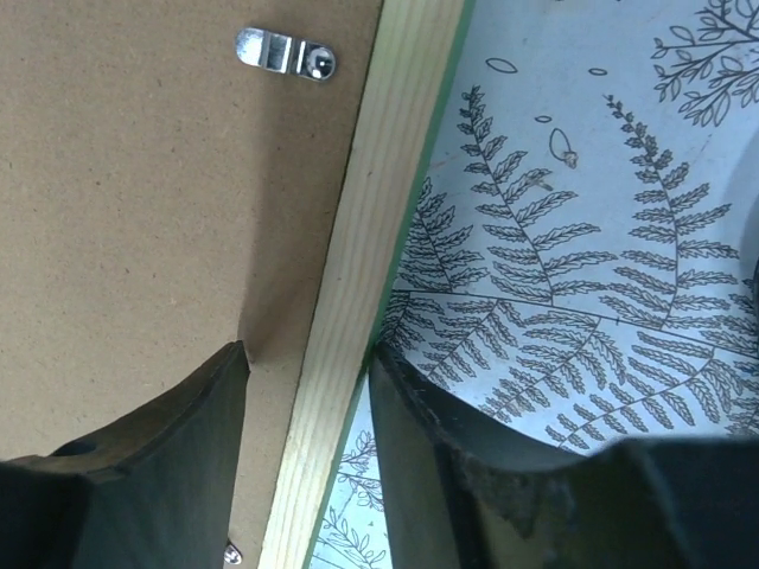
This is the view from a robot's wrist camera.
Need the left-right offset of the small metal clip at <273, 52> wrt the fingertips.
Left by 0.3 inches.

